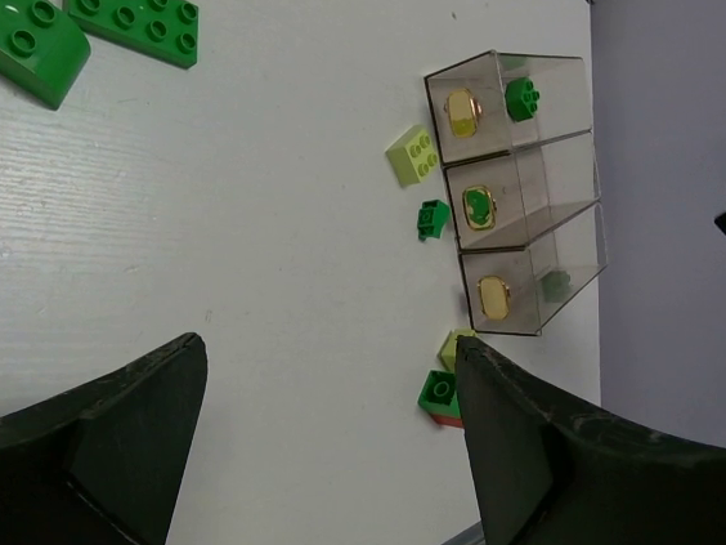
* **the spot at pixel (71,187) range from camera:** 22.7 cm
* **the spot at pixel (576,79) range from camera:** 56.9 cm
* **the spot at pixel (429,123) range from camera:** 44.4 cm
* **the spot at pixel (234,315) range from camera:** 28.9 cm
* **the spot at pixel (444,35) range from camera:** 46.9 cm
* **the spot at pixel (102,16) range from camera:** 23.3 cm
